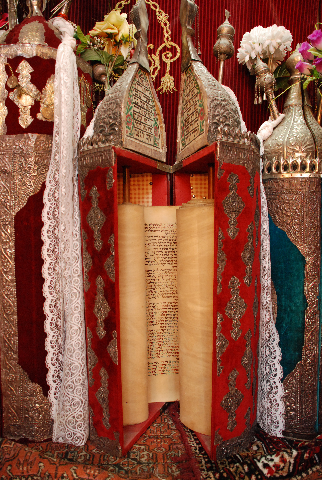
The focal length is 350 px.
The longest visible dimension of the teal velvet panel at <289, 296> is 34.2 cm.
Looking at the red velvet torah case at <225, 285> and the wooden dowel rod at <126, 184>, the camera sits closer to the red velvet torah case.
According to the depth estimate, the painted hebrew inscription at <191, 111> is 75.9 cm from the camera.
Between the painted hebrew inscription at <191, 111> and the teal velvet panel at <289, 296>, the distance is 46.2 cm.
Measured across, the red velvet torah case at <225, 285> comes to 33.2 cm.
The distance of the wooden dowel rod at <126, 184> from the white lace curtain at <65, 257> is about 21.1 cm.
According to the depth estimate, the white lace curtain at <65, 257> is 70.7 cm from the camera.
